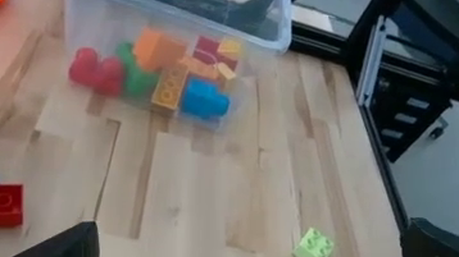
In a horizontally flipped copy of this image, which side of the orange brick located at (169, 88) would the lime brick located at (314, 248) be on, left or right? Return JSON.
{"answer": "left"}
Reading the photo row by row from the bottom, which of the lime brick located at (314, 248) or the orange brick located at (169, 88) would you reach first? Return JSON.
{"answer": "the lime brick"}
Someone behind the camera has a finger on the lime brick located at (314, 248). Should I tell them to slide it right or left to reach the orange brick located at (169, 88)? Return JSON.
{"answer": "left"}
